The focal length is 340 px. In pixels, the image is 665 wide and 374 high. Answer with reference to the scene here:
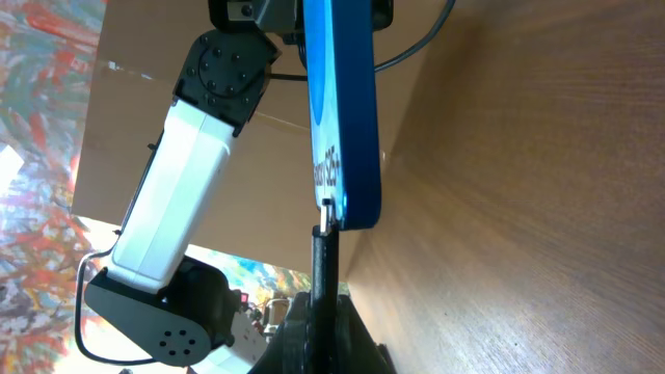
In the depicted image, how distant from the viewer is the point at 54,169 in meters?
2.196

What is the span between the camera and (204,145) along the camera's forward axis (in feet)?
0.939

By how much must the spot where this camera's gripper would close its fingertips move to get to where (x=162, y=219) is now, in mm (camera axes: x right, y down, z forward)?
(-149, -5, 206)

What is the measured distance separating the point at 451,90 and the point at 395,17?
0.322m

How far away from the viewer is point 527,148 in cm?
42.4

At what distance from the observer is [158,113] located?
822mm

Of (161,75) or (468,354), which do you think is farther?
(161,75)

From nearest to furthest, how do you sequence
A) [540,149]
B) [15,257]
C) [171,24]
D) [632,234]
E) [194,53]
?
[194,53], [632,234], [540,149], [171,24], [15,257]

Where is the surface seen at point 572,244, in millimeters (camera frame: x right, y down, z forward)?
(239, 58, 329)

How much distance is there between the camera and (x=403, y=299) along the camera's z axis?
0.623 meters

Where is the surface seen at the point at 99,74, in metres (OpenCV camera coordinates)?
(-0.545, -0.265, 0.792)

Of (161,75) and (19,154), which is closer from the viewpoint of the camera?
(161,75)

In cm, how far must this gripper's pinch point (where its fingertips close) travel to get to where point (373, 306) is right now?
69.6

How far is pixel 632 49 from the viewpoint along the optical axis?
324 mm

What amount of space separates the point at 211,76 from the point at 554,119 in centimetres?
38.0

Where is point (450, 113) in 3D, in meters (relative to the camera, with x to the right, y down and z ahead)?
(0.232, -0.139, 0.645)

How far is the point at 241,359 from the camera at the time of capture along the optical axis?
36.4 cm

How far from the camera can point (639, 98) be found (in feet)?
0.996

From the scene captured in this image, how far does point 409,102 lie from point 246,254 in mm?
605

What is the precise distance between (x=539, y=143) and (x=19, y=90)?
2.789 metres

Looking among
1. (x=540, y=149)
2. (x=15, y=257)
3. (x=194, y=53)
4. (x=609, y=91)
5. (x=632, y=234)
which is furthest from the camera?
(x=15, y=257)

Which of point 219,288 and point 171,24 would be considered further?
point 171,24

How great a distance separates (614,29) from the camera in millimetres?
347

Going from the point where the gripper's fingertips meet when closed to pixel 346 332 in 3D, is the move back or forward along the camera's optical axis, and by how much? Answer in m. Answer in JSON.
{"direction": "back", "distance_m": 0.026}

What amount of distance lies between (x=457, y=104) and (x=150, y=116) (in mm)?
706

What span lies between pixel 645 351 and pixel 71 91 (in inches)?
106.94

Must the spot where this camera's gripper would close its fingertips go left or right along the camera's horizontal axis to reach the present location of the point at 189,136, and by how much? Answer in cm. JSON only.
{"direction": "left", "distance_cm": 11.7}
